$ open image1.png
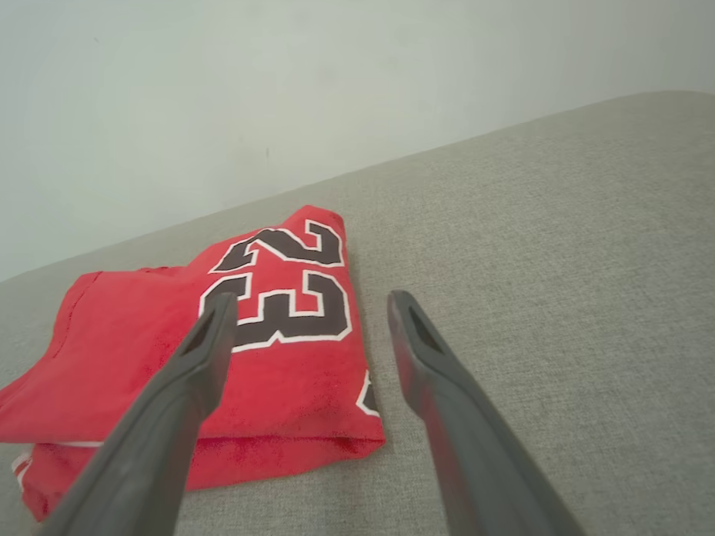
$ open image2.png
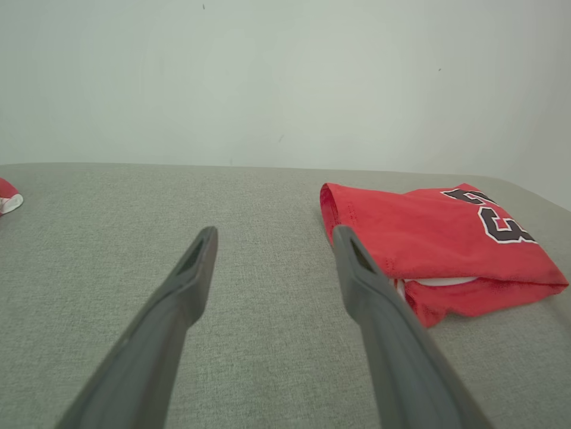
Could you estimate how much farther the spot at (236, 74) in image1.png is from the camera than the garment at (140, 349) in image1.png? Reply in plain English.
Around 345 millimeters, I think.

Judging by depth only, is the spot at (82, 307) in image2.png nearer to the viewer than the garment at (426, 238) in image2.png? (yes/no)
Yes

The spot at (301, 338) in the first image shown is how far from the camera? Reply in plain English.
Estimated at 179 millimeters.

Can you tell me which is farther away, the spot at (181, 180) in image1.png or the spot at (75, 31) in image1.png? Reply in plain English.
The spot at (181, 180) in image1.png, it's more distant.

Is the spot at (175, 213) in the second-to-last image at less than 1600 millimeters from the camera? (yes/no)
Yes

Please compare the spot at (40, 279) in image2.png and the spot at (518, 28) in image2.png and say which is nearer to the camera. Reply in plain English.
Pretty sure it's the spot at (40, 279) in image2.png.

